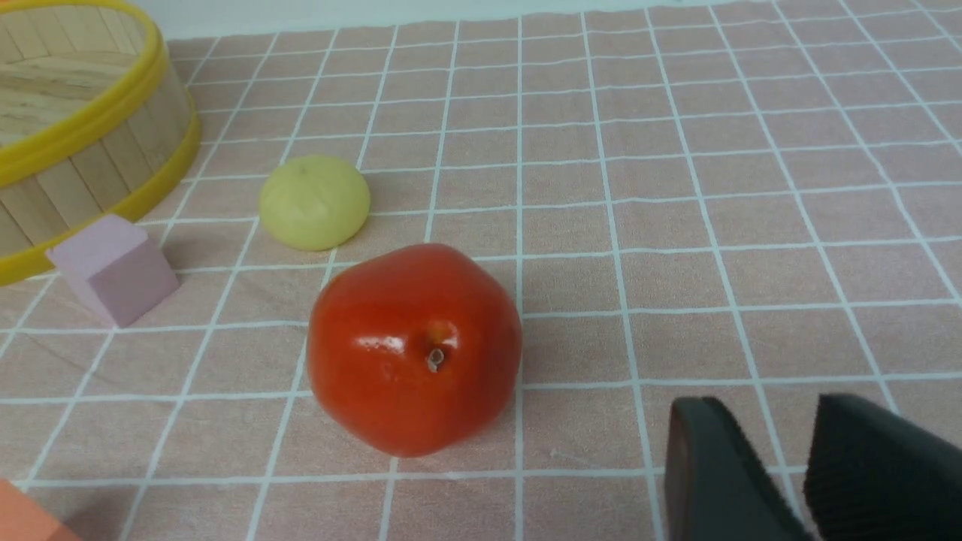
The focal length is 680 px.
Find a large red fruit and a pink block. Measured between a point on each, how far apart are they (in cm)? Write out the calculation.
Large red fruit: at (413, 350), depth ~ 21.8 cm
Pink block: at (113, 270), depth ~ 31.0 cm
Offset in the image plane ~ 14.9 cm
Depth offset = 31.0 - 21.8 = 9.2 cm
Straight-line distance = sqrt(offset in the image plane**2 + depth offset**2) = sqrt(14.9**2 + 9.2**2) = 17.5 cm
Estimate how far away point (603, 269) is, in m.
0.334
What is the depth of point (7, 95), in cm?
45.0
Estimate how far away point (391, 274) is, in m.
0.237
